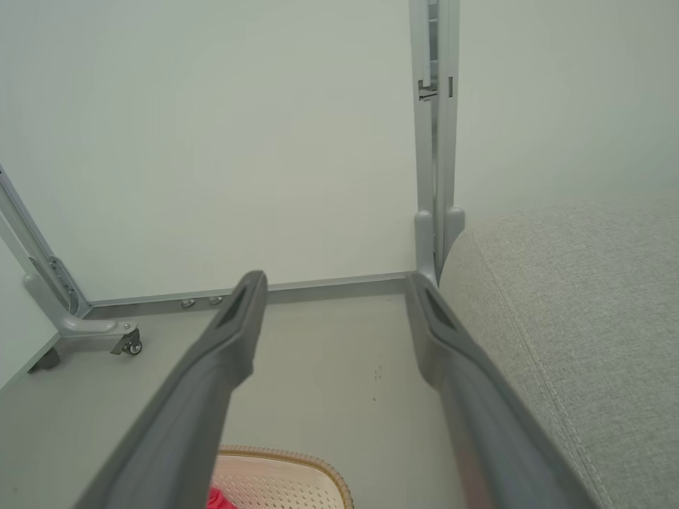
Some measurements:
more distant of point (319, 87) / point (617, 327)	point (319, 87)
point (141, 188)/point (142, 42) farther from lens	point (141, 188)
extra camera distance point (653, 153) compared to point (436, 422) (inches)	4
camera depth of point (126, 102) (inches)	27
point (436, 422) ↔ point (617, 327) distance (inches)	16
